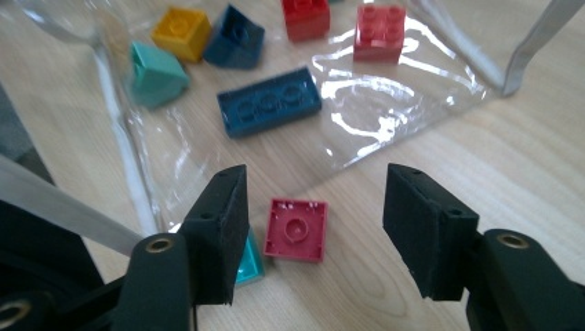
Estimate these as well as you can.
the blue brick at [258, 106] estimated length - 6.4 cm
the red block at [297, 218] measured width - 3.1 cm
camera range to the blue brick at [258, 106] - 19.7 cm
